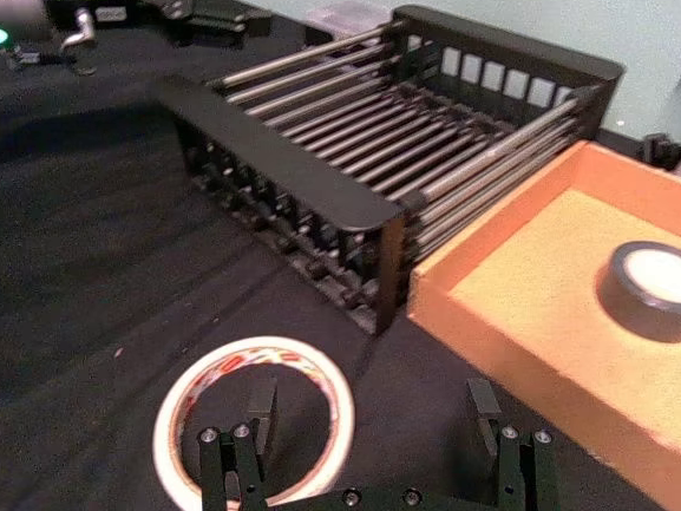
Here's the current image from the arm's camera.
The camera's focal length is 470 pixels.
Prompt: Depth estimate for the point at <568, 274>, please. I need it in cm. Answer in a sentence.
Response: The camera sees the point at <568, 274> at a depth of 29.7 centimeters.

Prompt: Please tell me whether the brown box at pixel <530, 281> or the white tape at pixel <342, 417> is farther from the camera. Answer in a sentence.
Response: Between the brown box at pixel <530, 281> and the white tape at pixel <342, 417>, the more distant from the lens is the brown box.

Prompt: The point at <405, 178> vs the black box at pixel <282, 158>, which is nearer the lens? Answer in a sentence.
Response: Measured from the camera, the closer of the point at <405, 178> and the black box at pixel <282, 158> is the black box at pixel <282, 158>.

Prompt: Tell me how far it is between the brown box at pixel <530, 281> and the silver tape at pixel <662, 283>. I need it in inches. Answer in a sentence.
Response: Taking depth into account, the brown box at pixel <530, 281> and the silver tape at pixel <662, 283> are 2.8 inches apart.

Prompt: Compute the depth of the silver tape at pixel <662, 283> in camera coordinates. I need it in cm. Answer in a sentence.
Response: Looking through the camera, the silver tape at pixel <662, 283> is about 25.6 centimeters away.

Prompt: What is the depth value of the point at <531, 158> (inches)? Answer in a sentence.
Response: Seen from the camera, the point at <531, 158> lies at a depth of 12.4 inches.

